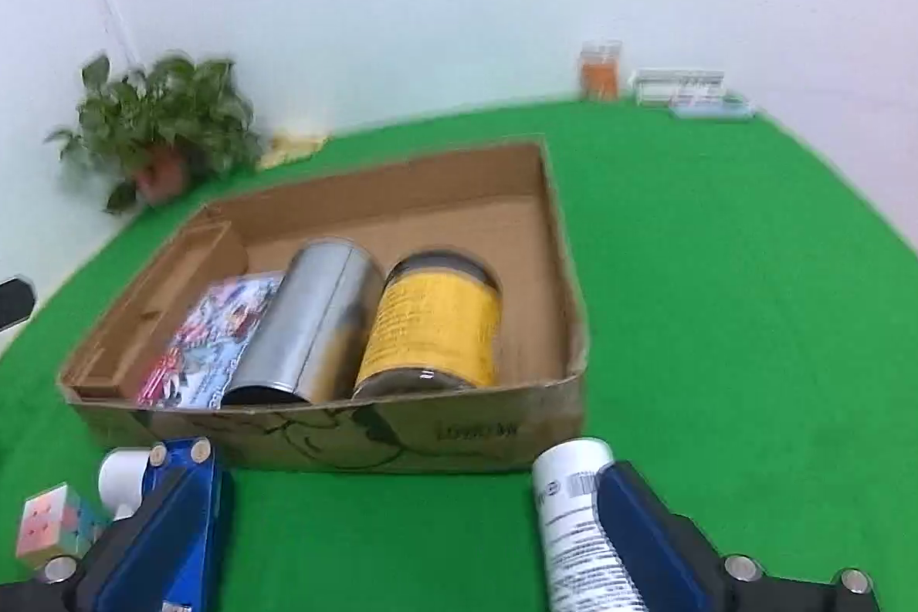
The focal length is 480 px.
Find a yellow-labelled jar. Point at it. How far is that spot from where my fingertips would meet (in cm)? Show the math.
Where the fingertips would meet: pixel (402, 460), depth ≈ 12.9 cm
Yellow-labelled jar: pixel (435, 326), depth ≈ 26.2 cm
Ahead = object depth − fingertip depth = 26.2 − 12.9 = 13.3 cm
Right of the fingertips ≈ 1.9 cm
Down from the fingertips ≈ -3.8 cm
Total distance = √(ahead² + right² + down²) = √(13.3² + 1.9² + (-3.8)²) = 14.0 cm
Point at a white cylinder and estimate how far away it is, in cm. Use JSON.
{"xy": [122, 479], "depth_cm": 27.6}
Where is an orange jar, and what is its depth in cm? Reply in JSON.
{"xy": [600, 71], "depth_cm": 71.5}
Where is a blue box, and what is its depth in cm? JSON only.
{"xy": [191, 579], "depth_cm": 23.0}
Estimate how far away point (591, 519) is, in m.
0.200
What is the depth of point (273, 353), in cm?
28.9
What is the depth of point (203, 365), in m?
0.370
